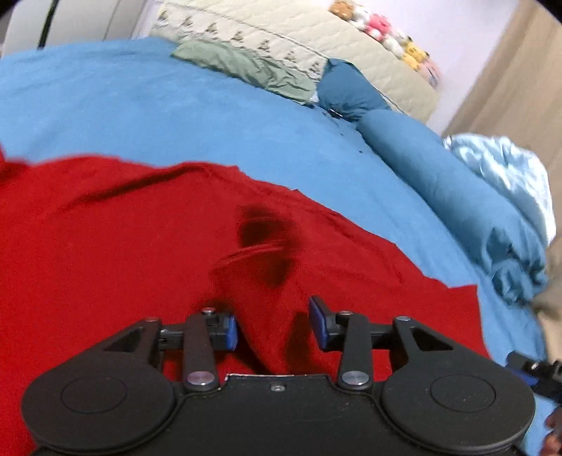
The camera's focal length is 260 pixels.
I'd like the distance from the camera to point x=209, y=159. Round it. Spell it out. twenty-eight centimetres
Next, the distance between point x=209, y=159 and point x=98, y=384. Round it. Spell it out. twenty-seven centimetres
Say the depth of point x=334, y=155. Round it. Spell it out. fifty-five centimetres
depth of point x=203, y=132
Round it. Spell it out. thirty-three centimetres
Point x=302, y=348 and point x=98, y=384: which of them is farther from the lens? point x=302, y=348
